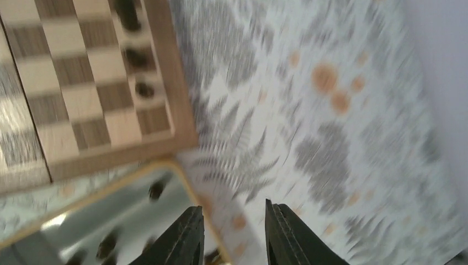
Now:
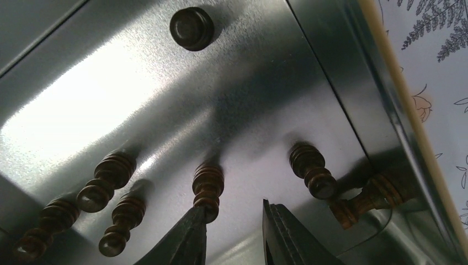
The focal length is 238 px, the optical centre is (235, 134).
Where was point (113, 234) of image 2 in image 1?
out of view
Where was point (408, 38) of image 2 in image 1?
[234, 196]
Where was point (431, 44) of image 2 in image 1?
[242, 199]
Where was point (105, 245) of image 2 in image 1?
out of view
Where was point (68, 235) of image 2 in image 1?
out of view
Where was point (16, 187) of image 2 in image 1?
[53, 252]
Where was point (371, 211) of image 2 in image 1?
out of view
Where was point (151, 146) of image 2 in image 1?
[127, 233]
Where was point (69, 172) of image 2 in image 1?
[83, 245]
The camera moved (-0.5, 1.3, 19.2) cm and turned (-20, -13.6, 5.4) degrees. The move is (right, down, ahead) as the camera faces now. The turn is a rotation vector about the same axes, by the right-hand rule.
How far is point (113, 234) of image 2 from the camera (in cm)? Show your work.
In image 1: out of view, so can't triangulate
Estimated depth ≈ 10.5 cm
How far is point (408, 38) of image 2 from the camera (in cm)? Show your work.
In image 1: (234, 196)
Lens distortion: small
Corrected for the turn = (234, 196) rotated by (20, 13.6, -5.4) degrees = (293, 109)
Disparity in x = 293 − 408 = -115 px
Pixels from centre = 293 − 235 = 58 px
Depth = (focal length × move right − pixels from centre × move ahead) ÷ disparity = (238 × (-0.5) − 58 × 19.2) ÷ (-115) = (-119 − 1113.6) ÷ (-115) = -1232.6 ÷ (-115) = 10.7 cm
